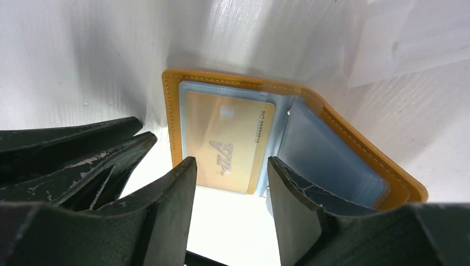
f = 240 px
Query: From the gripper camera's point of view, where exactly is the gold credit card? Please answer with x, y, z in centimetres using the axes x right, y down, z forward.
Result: [-0.4, -0.7, 15.1]
